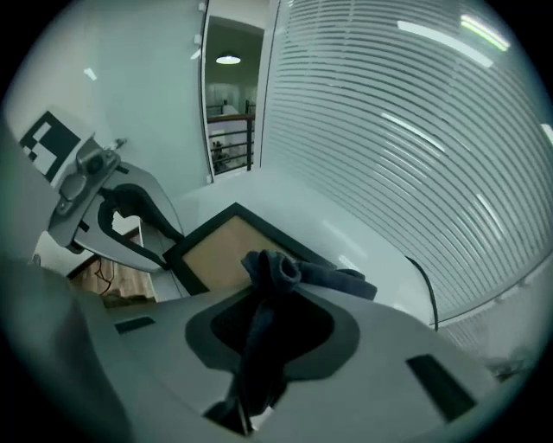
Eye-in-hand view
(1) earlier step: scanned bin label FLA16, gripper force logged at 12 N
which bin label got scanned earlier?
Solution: FLA16
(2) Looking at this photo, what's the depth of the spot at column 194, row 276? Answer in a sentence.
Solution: The spot at column 194, row 276 sits about 109 mm away.
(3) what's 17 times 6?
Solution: 17 times 6 is 102.
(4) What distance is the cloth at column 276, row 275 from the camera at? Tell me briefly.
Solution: About 81 mm from the camera.
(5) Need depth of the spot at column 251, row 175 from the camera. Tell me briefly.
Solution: Close to 268 mm.
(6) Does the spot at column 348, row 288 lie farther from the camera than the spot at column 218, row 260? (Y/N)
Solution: N.
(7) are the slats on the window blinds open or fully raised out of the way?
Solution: lowered, slats visible
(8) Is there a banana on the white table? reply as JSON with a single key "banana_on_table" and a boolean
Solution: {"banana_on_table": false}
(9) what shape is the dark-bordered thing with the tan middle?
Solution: It is rectangular, with a dark border around a flat tan centre.
